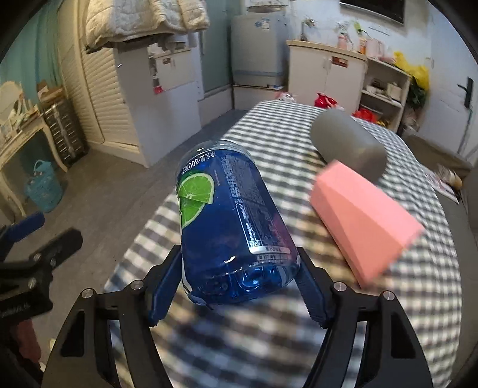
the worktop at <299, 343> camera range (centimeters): 8.7
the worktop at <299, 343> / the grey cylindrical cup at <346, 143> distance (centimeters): 18.2
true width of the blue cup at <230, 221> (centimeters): 5.4
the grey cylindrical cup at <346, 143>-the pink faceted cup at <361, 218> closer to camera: pink faceted cup
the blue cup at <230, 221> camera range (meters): 0.084
